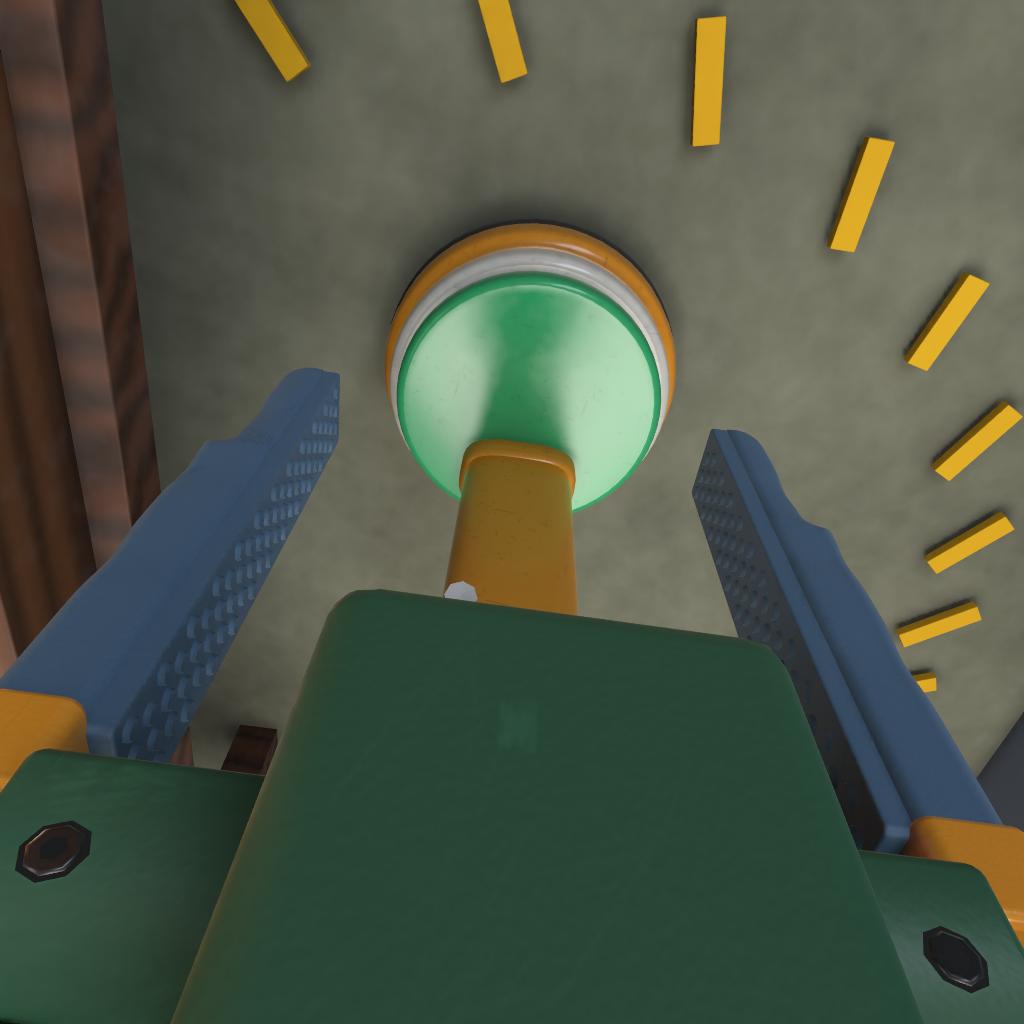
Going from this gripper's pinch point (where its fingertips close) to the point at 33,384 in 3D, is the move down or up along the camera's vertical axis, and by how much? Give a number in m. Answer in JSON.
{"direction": "up", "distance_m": 0.059}

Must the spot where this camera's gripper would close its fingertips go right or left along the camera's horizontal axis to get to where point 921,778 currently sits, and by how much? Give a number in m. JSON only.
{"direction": "right", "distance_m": 0.044}

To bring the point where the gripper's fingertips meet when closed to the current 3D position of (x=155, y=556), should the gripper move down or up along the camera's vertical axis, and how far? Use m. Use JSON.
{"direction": "down", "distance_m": 0.023}

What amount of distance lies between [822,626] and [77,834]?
0.093m

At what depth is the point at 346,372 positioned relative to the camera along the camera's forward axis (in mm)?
1195

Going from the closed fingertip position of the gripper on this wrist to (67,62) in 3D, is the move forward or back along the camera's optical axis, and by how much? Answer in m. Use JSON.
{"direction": "forward", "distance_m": 0.223}

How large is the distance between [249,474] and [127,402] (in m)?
0.446

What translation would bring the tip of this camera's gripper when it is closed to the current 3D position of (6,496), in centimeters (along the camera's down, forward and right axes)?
(0.8, 27.1, -29.5)

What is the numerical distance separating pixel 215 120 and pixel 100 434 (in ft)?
2.323

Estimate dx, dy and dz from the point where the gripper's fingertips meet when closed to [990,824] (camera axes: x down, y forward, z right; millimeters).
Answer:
(50, -88, 48)

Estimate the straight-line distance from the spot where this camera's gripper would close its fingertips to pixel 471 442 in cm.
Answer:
86.7

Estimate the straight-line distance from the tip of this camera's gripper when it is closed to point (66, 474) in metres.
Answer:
0.444

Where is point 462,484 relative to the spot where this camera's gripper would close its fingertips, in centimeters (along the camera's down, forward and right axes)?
(-2.0, 85.9, -6.9)

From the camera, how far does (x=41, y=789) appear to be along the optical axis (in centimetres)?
5.8

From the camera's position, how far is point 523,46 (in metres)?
0.956

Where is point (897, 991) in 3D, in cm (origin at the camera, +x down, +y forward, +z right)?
(2.1, 3.3, 1.7)

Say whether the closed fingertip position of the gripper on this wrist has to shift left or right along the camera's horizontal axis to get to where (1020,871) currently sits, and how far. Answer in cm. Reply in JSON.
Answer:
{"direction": "right", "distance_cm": 4.8}

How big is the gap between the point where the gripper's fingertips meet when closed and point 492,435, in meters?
0.860

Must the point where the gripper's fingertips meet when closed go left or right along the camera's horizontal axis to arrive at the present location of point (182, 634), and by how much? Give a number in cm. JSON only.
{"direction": "left", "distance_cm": 4.2}

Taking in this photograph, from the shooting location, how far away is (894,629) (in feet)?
4.694
